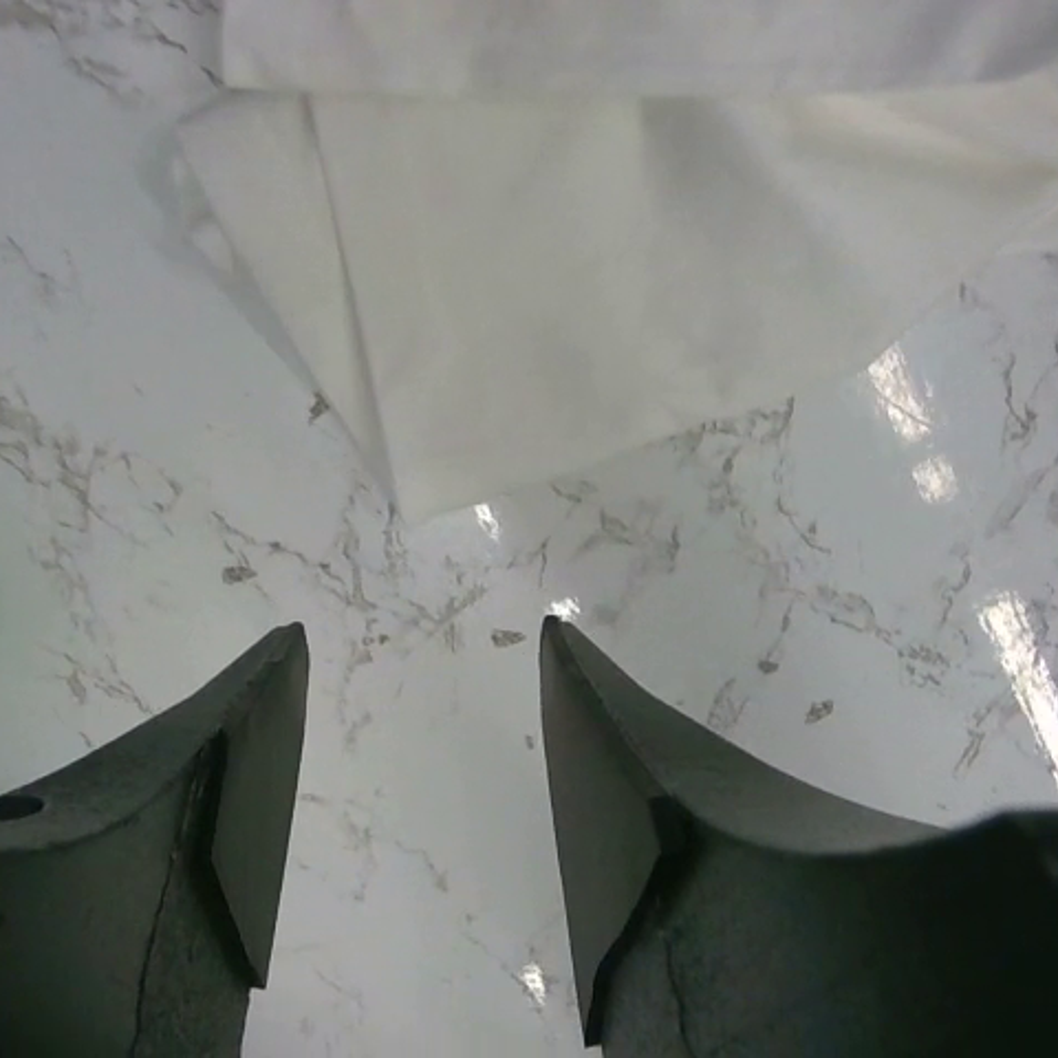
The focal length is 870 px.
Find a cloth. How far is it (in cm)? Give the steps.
Location: (541, 281)
Edges: (234, 258), (986, 258)
Span in the image = 986 - 234 = 752 px
Real span ≈ 18.2 cm
Depth = focal length × real span / span in the image = 870 × 18.2 / 752 = 21.1 cm
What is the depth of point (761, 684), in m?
0.274
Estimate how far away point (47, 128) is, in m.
0.216
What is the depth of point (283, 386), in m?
0.241
